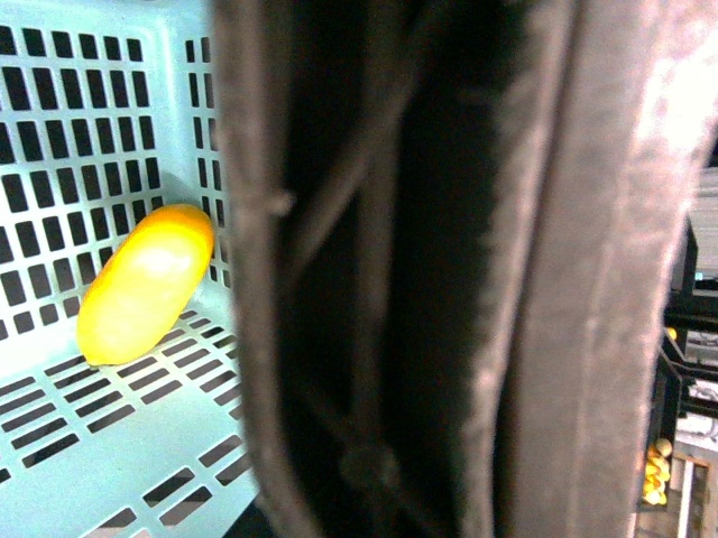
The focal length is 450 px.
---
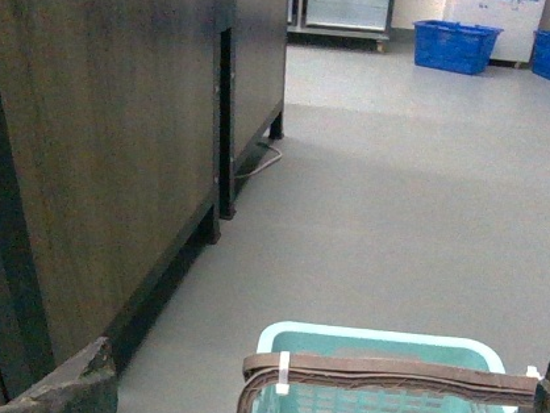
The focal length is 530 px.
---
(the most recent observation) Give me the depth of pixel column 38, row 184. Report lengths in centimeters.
55.3 centimetres
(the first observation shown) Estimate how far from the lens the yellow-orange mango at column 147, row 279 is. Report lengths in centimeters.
26.9 centimetres
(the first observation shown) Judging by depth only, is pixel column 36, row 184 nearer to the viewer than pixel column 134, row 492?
No
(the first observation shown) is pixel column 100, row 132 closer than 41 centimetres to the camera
Yes
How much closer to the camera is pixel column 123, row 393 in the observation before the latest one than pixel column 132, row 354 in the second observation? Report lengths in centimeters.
58.8 centimetres
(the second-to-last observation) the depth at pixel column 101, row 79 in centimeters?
26.0 centimetres
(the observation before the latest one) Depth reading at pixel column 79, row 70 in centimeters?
25.0 centimetres
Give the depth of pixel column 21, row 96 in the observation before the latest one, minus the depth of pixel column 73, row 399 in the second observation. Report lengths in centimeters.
15.4 centimetres
